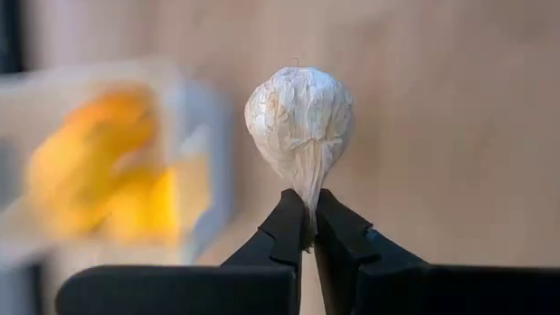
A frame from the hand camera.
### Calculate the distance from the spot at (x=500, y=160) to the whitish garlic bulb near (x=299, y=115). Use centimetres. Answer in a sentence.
The estimated distance from the whitish garlic bulb near (x=299, y=115) to the spot at (x=500, y=160) is 16.9 centimetres.

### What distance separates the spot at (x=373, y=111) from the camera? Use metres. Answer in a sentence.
The camera sees the spot at (x=373, y=111) at a depth of 0.211 metres.

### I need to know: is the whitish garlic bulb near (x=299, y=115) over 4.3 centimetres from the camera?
Yes

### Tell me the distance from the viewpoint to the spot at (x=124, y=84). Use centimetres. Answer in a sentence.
In camera coordinates, the spot at (x=124, y=84) has a depth of 17.7 centimetres.

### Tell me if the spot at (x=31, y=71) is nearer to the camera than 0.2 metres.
No

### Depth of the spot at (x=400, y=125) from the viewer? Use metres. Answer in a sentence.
From the viewpoint of this photo, the spot at (x=400, y=125) is 0.207 metres away.

